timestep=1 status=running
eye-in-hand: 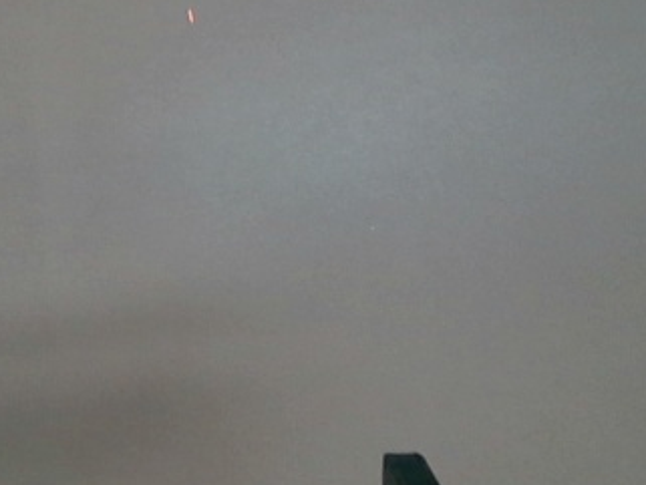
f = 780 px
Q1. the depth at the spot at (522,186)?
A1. 66.0 centimeters

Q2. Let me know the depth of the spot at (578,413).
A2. 67.4 centimeters

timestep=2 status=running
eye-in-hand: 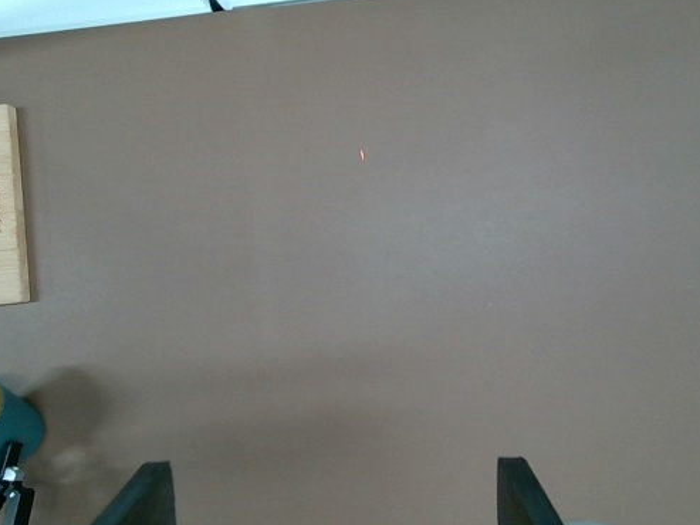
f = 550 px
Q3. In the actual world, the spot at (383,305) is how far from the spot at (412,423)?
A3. 13.9 centimeters

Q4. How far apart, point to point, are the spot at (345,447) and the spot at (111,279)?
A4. 34.0 centimeters

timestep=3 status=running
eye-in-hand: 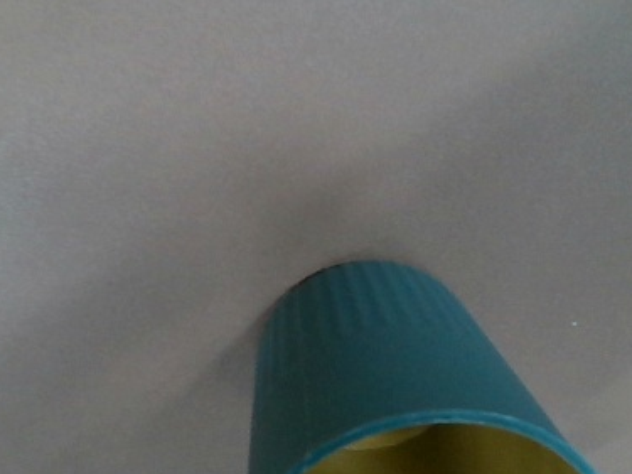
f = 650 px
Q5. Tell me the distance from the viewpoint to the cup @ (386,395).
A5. 13.2 centimeters

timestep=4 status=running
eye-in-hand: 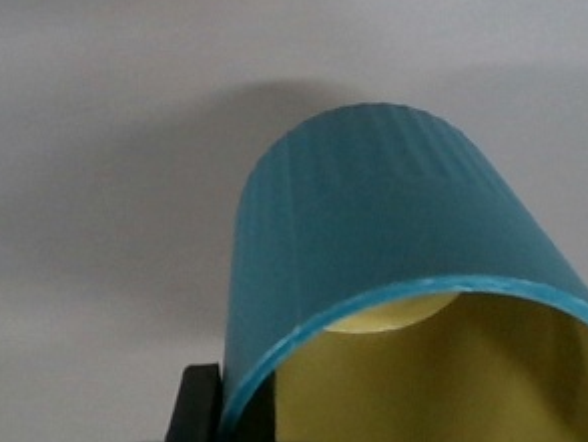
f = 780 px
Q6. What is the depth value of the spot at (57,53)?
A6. 25.8 centimeters

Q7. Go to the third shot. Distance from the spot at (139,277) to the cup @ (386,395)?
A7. 10.4 centimeters

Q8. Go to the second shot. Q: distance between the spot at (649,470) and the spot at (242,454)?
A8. 46.8 centimeters

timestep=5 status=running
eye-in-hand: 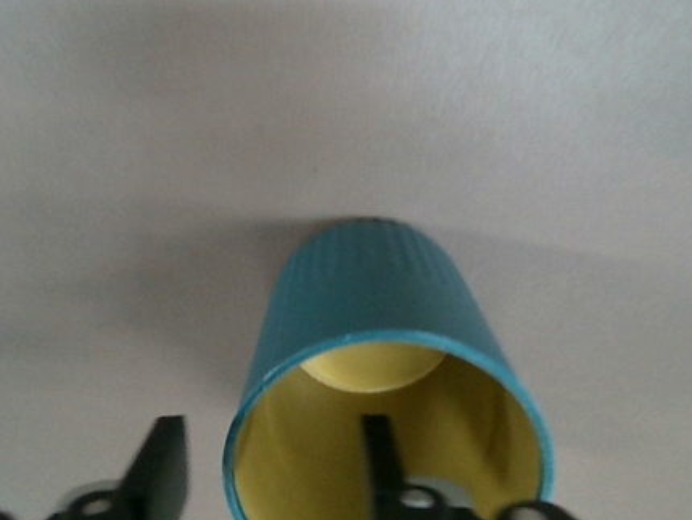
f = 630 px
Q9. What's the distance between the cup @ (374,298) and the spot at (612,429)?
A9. 14.3 centimeters

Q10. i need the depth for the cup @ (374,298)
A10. 16.0 centimeters

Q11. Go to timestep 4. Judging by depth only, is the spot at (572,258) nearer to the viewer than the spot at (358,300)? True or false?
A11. false

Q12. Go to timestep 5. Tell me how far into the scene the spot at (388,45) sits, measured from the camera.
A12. 20.0 centimeters

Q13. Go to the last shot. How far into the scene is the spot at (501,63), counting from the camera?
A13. 20.2 centimeters

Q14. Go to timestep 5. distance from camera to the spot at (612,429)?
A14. 25.0 centimeters

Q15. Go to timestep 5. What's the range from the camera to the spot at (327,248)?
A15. 20.3 centimeters

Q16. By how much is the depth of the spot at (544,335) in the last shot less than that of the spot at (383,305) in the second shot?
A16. 40.0 centimeters

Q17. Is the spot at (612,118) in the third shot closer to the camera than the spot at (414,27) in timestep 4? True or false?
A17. true

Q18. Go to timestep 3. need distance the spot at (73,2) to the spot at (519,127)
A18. 13.2 centimeters

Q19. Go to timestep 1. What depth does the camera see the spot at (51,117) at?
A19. 61.1 centimeters

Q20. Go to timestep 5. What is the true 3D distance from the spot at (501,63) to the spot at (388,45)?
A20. 3.7 centimeters

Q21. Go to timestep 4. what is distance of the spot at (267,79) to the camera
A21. 26.1 centimeters

